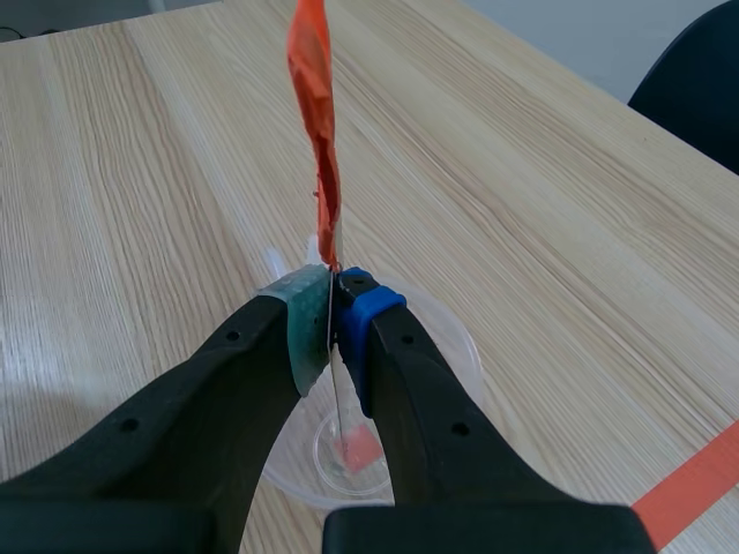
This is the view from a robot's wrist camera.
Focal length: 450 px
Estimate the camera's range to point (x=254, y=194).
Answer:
Approximately 353 millimeters
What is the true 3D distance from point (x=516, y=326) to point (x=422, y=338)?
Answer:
Approximately 211 millimeters
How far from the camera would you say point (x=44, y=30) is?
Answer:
Approximately 1040 millimeters
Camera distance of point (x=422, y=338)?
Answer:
Approximately 90 millimeters
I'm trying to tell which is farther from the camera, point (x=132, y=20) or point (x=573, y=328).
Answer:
Point (x=132, y=20)
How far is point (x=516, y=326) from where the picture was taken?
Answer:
Approximately 285 millimeters
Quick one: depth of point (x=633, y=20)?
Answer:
Approximately 771 millimeters
